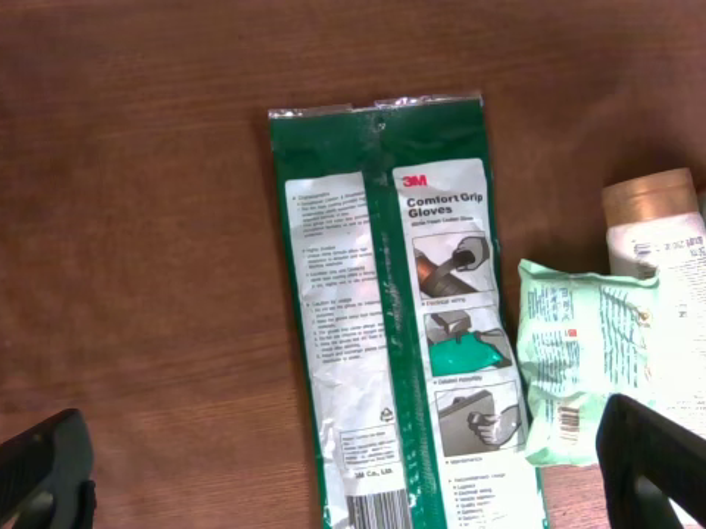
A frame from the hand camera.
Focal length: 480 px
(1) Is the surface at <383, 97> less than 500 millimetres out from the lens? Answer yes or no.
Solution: Yes.
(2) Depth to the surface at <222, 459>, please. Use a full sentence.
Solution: The z-distance from the camera to the surface at <222, 459> is 293 millimetres.
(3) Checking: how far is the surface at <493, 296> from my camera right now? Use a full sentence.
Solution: The surface at <493, 296> is at a depth of 299 millimetres.
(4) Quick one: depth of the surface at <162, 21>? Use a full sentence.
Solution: The scene depth at the surface at <162, 21> is 321 millimetres.
